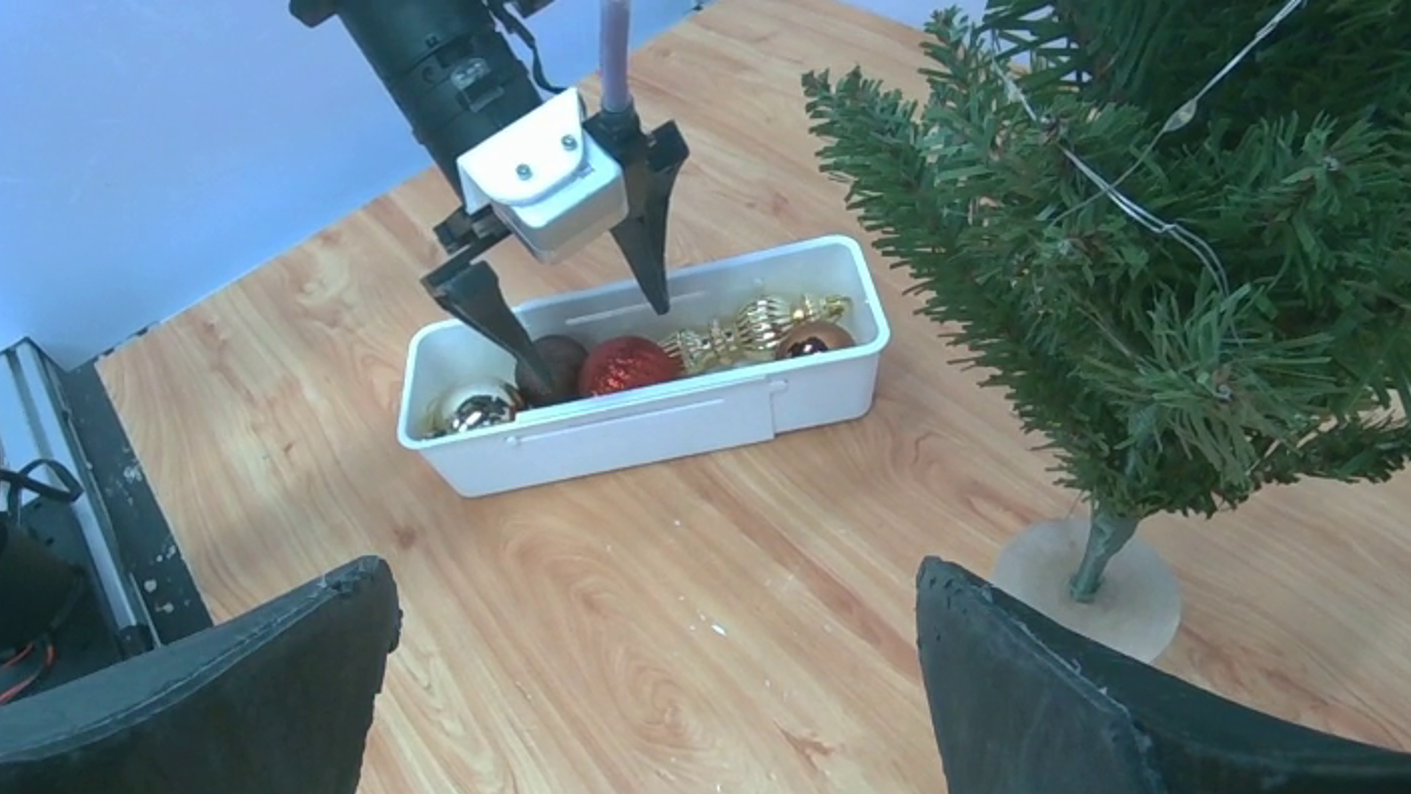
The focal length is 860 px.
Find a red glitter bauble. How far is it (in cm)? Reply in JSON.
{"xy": [630, 361], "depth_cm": 48.1}
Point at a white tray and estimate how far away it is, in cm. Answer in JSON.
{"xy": [694, 416], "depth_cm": 47.0}
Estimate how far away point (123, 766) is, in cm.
7.9
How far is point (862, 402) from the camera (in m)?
0.481
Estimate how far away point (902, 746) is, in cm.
38.1
